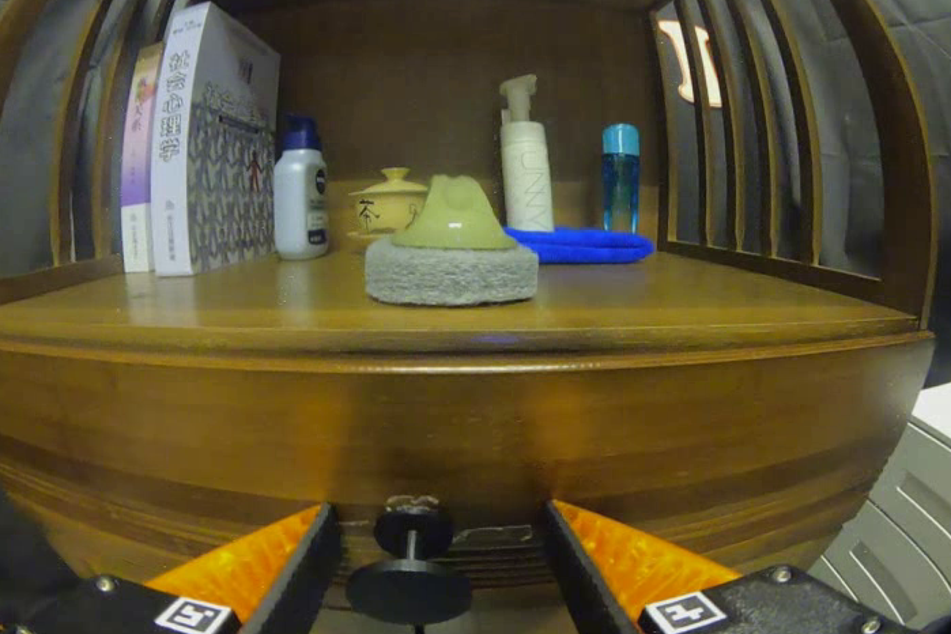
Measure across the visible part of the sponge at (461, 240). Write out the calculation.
True size ≈ 5.9 cm
Endpoints: (376, 240), (516, 240)
Size in pixels = 516 − 376 = 140 px
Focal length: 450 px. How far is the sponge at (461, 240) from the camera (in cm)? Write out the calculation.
Depth = focal length × true size ÷ size in pixels = 450 × 5.9 ÷ 140 = 19.0 cm
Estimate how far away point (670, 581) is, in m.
0.080
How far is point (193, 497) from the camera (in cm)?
14.2
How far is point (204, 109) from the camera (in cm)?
25.8
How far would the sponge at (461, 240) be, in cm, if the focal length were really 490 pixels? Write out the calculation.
Depth = focal length × true size ÷ size in pixels = 490 × 5.9 ÷ 140 = 20.6 cm
